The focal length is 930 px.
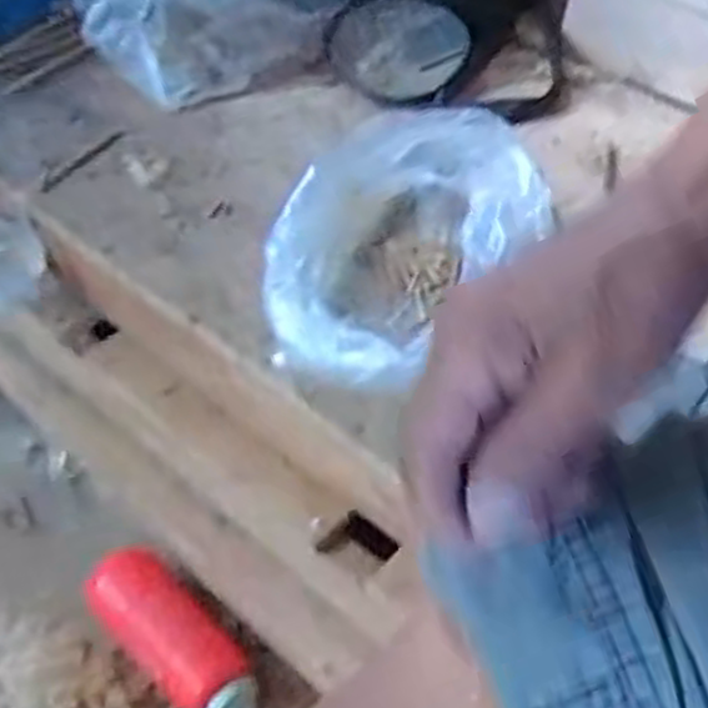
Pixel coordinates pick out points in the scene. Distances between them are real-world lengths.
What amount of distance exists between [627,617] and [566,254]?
115 mm

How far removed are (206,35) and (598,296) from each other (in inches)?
19.42

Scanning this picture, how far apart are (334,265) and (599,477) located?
0.244 meters

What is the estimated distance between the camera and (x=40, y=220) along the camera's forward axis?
0.587 m

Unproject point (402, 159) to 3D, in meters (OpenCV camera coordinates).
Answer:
(0.030, -0.111, 0.531)

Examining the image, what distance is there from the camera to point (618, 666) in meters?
0.278

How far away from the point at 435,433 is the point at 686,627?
3.88 inches

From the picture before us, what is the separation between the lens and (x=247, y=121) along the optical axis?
0.650m

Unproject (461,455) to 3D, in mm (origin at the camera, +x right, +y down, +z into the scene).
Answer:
(32, 29, 266)

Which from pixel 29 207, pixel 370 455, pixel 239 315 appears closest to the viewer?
pixel 370 455

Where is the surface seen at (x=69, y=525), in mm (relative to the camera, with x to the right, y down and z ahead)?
(-216, 134, 784)

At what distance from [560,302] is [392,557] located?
0.263 meters

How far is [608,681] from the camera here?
0.278 meters

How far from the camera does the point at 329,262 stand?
49.8 cm

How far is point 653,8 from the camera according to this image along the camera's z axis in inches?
24.26

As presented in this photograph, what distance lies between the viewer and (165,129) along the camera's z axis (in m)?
0.640

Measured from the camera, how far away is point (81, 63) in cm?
68.8

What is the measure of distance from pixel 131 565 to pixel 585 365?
1.718 feet

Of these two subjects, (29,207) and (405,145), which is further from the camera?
(29,207)

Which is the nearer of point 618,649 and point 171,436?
point 618,649

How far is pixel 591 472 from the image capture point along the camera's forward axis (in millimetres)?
290

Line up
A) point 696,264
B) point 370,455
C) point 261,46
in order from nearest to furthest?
1. point 696,264
2. point 370,455
3. point 261,46

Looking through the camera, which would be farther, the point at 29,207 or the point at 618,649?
the point at 29,207
